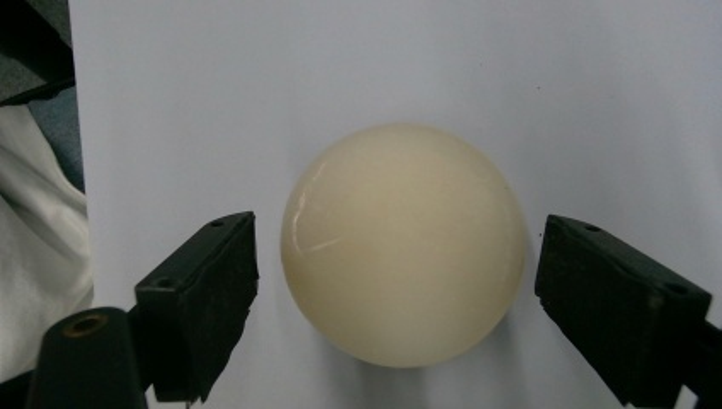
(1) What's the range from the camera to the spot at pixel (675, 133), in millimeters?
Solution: 124 mm.
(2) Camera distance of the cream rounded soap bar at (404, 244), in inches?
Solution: 4 in.
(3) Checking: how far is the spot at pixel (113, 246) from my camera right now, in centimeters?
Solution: 14 cm.
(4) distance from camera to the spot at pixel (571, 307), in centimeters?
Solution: 8 cm.
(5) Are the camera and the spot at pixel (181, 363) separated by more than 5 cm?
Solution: Yes.
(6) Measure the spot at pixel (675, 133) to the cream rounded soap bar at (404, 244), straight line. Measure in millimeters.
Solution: 107 mm.
